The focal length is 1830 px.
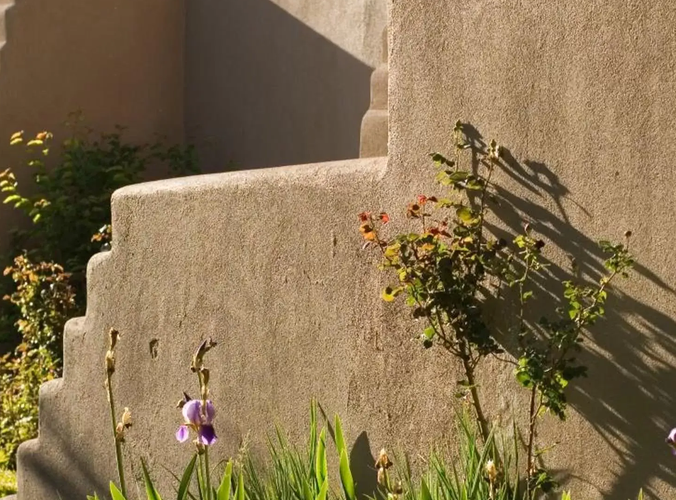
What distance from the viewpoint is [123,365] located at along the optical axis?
8188 millimetres

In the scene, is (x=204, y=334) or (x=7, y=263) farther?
(x=7, y=263)

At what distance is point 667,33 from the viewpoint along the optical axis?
19.4 ft

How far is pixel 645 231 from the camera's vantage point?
19.6ft

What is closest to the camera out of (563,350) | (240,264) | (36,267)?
(563,350)

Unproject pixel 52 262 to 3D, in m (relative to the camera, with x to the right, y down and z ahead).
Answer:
(-1.83, 0.08, 11.77)

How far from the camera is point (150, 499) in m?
6.01

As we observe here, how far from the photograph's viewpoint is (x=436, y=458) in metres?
6.17

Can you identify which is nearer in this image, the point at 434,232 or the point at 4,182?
the point at 434,232

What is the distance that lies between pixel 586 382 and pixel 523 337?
28 cm

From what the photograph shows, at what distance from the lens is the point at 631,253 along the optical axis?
6018mm

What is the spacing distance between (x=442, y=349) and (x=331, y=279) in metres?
0.68

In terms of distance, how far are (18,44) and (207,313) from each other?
5360mm

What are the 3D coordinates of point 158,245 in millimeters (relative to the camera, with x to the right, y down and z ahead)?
(-784, -17, 8040)

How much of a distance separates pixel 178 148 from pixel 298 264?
17.9 ft

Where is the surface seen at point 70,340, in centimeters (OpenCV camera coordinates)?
(-123, 42, 846)

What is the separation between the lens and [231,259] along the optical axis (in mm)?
7638

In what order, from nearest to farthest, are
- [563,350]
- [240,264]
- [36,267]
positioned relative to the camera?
[563,350], [240,264], [36,267]

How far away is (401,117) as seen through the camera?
690 cm

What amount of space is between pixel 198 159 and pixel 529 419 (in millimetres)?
6700

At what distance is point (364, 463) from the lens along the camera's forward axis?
6.99 metres

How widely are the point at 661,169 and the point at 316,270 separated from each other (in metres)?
1.76
